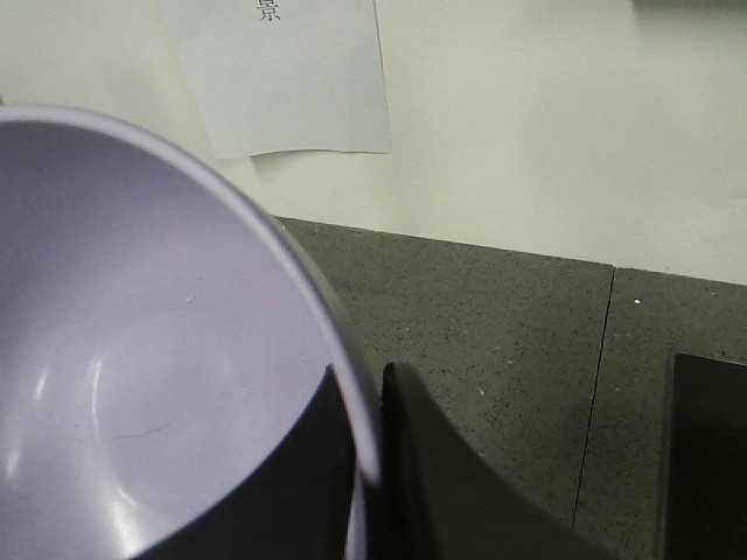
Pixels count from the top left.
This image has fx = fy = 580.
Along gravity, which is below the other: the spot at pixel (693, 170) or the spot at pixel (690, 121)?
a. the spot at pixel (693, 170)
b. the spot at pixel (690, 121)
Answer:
a
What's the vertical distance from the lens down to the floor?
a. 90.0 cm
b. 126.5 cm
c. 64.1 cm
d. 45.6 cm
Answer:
d
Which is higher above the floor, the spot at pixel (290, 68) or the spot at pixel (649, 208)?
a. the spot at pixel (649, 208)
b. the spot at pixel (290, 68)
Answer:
b
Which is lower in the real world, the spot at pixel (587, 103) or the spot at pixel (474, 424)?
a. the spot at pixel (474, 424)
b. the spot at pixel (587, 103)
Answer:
a
